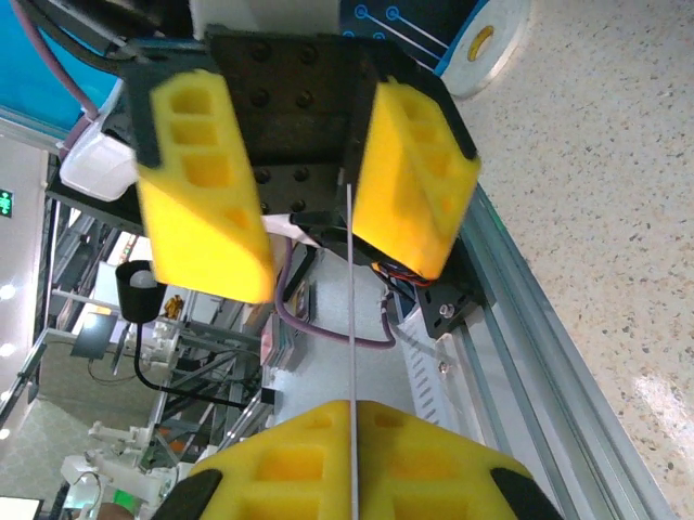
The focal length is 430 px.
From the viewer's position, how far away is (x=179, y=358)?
3243mm

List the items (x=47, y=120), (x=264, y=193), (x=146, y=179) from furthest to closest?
(x=47, y=120) > (x=264, y=193) > (x=146, y=179)

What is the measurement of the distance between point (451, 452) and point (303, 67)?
0.418ft

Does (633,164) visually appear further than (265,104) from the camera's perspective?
Yes

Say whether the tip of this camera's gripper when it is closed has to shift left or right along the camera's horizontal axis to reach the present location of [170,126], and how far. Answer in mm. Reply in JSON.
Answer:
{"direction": "left", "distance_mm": 45}

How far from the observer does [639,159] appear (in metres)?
0.274

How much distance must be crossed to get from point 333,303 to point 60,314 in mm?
4059

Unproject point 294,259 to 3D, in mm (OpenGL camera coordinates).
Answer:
(-111, 10, -875)

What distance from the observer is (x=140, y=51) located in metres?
0.134

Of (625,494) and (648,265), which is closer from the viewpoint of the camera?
(625,494)

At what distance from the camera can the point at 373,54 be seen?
5.62 inches

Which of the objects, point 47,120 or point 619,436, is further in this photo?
point 47,120

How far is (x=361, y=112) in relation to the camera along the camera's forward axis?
151 mm

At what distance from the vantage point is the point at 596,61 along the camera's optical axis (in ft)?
1.097

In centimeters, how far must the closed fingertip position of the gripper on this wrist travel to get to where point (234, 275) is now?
4.2

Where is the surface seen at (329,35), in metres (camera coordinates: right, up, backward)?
(-0.007, 0.080, -0.147)

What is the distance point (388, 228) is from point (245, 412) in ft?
2.478

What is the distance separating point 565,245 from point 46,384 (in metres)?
3.972

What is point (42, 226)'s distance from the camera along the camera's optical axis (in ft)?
11.868

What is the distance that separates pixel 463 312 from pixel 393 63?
0.887 ft

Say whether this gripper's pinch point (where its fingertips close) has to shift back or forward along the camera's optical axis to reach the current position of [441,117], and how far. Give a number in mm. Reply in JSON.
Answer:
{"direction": "forward", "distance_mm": 42}

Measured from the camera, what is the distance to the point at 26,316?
12.697 feet

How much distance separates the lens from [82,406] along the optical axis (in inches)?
134.04

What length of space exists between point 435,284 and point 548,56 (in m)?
0.236

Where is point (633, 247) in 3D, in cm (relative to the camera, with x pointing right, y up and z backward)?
(17.5, 1.0, -25.8)

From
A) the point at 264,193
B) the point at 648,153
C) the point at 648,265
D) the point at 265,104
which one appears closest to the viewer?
the point at 265,104

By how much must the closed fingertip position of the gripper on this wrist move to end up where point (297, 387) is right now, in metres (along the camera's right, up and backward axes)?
(-0.085, -0.168, -0.606)
